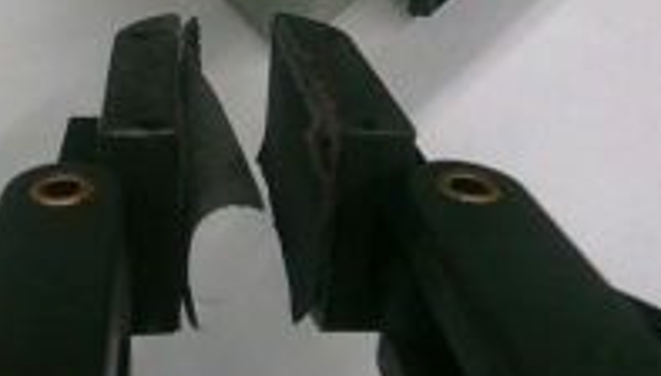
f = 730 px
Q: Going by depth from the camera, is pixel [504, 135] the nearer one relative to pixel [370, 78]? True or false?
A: False.
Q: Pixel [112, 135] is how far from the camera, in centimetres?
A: 7.7 cm.
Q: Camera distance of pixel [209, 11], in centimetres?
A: 14.0 cm.
